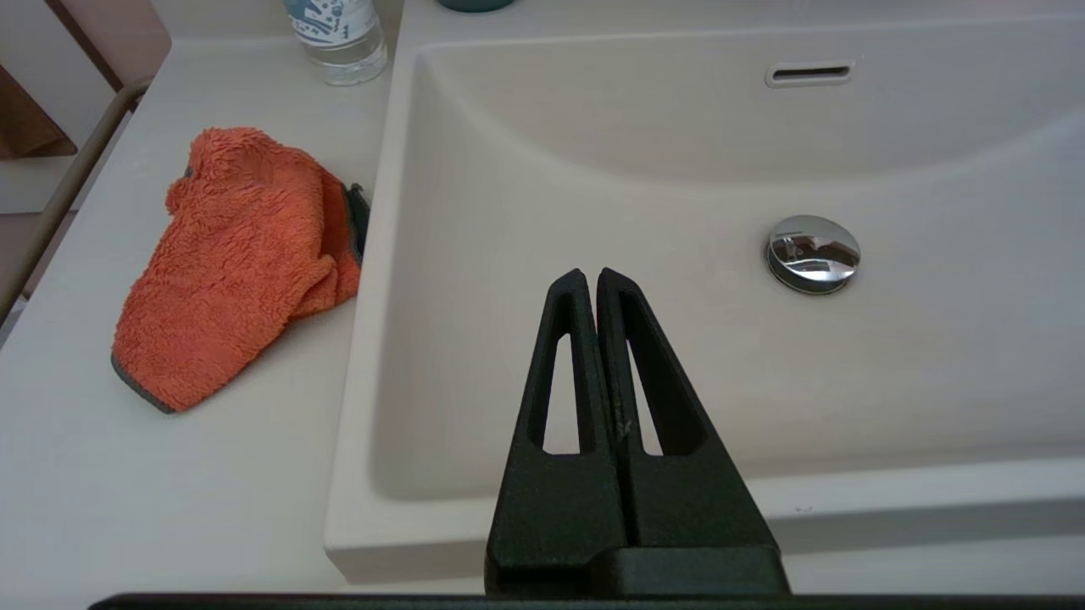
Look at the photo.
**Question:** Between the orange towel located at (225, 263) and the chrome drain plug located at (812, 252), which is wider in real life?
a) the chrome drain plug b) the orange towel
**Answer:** b

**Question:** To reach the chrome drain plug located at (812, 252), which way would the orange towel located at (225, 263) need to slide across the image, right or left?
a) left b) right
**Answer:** b

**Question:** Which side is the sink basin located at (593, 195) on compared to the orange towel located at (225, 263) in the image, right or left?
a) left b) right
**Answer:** b

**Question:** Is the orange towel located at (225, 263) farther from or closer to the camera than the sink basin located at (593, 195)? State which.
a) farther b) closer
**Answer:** b

